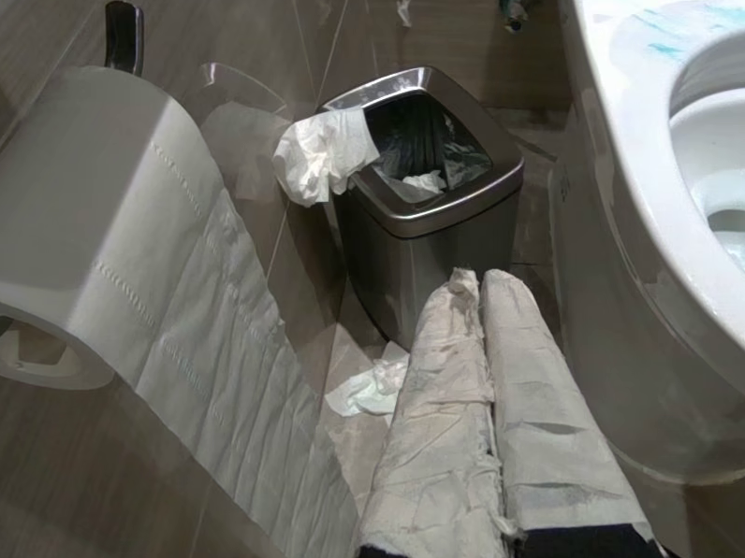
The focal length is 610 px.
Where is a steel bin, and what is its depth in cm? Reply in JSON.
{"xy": [428, 209], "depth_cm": 62.8}
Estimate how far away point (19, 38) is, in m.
0.28
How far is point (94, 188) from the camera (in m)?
0.20
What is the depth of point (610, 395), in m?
0.79
